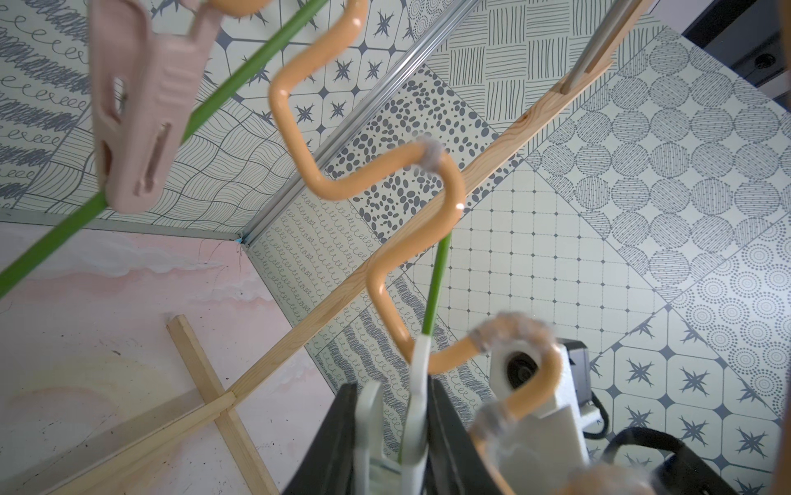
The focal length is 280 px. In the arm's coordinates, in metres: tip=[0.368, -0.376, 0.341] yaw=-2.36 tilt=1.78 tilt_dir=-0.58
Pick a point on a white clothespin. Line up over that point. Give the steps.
White clothespin: at (417, 385)
Going straight down, the gripper lands at: (390, 398)
Gap right in the image: about -0.001 m
Gap up in the image: about -0.009 m (measured in the arm's xy plane; from this camera angle, the point appears above the landing spot)
Image right, in the arm's axes = (cos(yaw), sin(yaw)) = (cos(-2.36), sin(-2.36)) = (-0.710, -0.704)
Image up, in the arm's axes = (-sin(yaw), cos(yaw)) = (0.704, -0.710)
Move = gap right * image right + gap up * image up = -0.001 * (-0.710, -0.704) + (-0.009) * (0.704, -0.710) = (-0.006, 0.007) m
Target = tip + move = (0.368, -0.376) + (-0.006, 0.007) = (0.362, -0.369) m
Length of the move = sqrt((-0.006)^2 + 0.007^2) = 0.009 m
Lined up already (within 0.02 m)? 0.009 < 0.02, so yes
